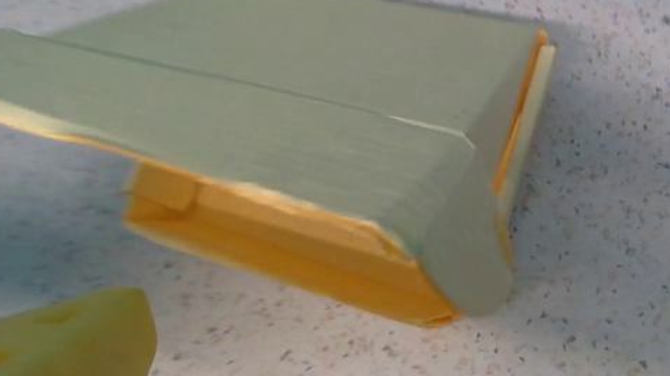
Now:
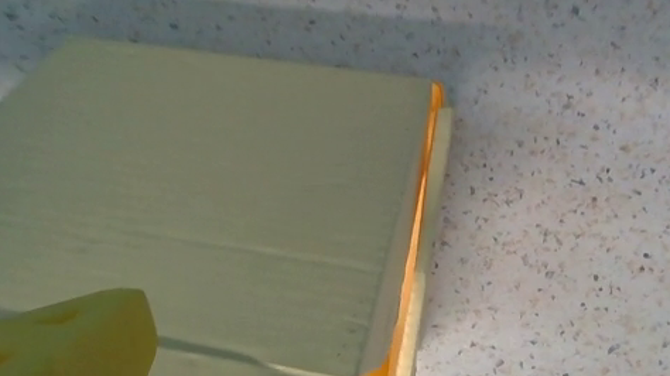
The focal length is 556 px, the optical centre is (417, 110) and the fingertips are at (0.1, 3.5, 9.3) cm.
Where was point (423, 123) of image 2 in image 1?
[528, 49]
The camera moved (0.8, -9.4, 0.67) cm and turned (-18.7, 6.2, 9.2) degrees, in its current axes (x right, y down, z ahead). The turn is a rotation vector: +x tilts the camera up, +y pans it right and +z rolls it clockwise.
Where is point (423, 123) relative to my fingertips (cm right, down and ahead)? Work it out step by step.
Same point in image 1: (528, 49)
Lens distortion: small
With the camera's turn undone = (528, 49) rotated by (18.7, -6.2, -9.2) degrees = (447, -160)
Disparity in y = -160 - 123 = -283 px
Pixels from centre = -160 - 110 = -270 px
Depth = (focal length * move down - pixels from centre * move ahead) / disparity = (556 * (-9.4) - (-270) * 0.67) / (-283) = (-5226.4 - (-180.9)) / (-283) = -5045.5 / (-283) = 17.8 cm
Right of the camera = (x - centre x) * depth / focal length = (423 - 417) * 17.8 / 556 = 0.2 cm
Down from the camera = (y - centre y) * depth / focal length = (123 - 110) * 17.8 / 556 = 0.4 cm
From the fingertips = (right, down, depth) - fingertips = (0.2, 0.4, 17.8) - (0.1, 3.5, 9.3) = (0.1, -3.1, 8.5) cm
Between the fingers? no
